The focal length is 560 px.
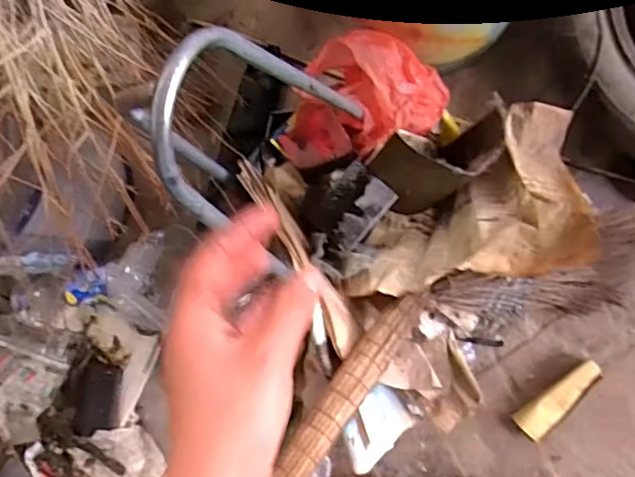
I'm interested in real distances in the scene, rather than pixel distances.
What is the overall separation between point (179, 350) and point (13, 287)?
0.78 meters

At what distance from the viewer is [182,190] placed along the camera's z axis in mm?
386

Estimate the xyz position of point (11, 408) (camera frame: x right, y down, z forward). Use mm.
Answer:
(-501, 278, 921)

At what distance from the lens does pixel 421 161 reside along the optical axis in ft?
2.13

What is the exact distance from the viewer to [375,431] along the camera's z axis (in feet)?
2.35

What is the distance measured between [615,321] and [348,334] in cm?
40.6

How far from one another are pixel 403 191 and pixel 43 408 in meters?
0.68

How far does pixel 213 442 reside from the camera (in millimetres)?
236

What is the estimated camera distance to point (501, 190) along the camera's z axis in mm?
684

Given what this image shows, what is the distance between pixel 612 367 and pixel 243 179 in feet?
1.91

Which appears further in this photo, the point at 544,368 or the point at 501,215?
the point at 544,368

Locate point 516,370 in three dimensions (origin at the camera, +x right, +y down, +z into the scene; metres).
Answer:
(0.294, 0.195, 0.829)

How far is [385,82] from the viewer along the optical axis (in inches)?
25.10

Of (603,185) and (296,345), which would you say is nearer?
(296,345)

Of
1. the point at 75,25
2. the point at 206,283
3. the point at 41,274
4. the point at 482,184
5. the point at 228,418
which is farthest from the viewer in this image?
the point at 41,274

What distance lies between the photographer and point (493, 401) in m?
0.83

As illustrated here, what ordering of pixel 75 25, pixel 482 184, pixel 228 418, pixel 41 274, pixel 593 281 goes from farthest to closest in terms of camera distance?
pixel 41 274 → pixel 593 281 → pixel 482 184 → pixel 75 25 → pixel 228 418

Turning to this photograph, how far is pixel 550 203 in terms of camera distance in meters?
0.63

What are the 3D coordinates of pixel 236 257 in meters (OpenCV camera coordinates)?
(-0.044, 0.010, 0.303)

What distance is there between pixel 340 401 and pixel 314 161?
12.14 inches

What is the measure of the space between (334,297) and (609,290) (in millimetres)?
404

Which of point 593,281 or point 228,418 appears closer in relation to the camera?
point 228,418

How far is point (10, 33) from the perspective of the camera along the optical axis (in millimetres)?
577
